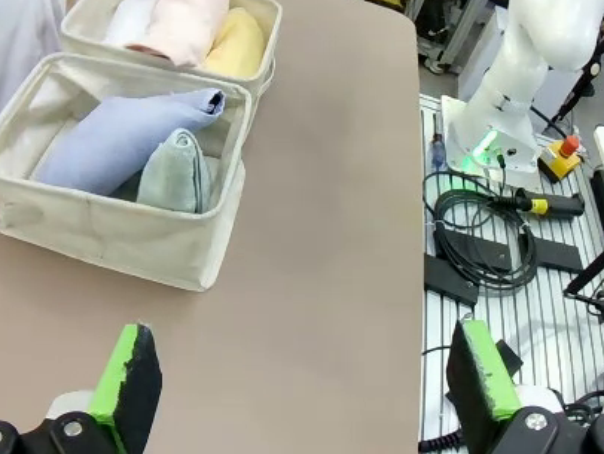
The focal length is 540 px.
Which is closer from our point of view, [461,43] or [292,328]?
[292,328]

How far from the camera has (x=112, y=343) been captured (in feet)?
1.809

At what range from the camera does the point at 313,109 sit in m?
0.858

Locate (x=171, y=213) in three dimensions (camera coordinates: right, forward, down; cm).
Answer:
(-12.4, 50.4, -1.2)

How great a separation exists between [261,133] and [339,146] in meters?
0.124

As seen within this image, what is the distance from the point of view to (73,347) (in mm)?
537

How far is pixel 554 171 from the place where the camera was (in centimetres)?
114.0

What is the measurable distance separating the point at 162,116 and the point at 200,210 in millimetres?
114

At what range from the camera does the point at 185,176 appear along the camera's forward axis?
19.75 inches

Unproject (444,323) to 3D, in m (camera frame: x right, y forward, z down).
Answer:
(0.233, 0.856, 0.160)

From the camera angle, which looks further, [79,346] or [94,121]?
[94,121]

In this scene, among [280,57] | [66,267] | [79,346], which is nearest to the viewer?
[79,346]

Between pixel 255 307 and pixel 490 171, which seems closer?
pixel 255 307

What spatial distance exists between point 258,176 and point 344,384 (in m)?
0.311

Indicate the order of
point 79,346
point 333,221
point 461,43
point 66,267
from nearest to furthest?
1. point 79,346
2. point 66,267
3. point 333,221
4. point 461,43

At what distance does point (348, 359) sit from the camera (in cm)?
61.6

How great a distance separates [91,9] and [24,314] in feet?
1.514

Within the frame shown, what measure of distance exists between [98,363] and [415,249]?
44.1 centimetres

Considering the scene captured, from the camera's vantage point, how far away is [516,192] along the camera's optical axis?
1051 mm

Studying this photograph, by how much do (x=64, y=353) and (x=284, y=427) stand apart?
24.8 cm

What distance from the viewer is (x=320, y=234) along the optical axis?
2.337ft

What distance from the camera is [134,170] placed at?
600 mm

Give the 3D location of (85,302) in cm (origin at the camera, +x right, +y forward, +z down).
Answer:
(-24.2, 56.9, 8.8)
